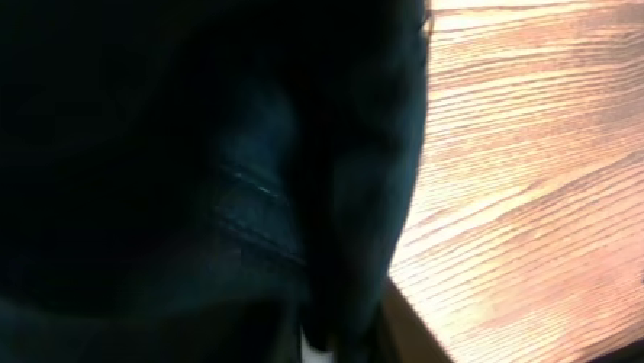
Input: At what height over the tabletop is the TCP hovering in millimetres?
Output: 148mm
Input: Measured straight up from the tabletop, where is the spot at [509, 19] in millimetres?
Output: 0mm
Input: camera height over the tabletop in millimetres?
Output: 222mm
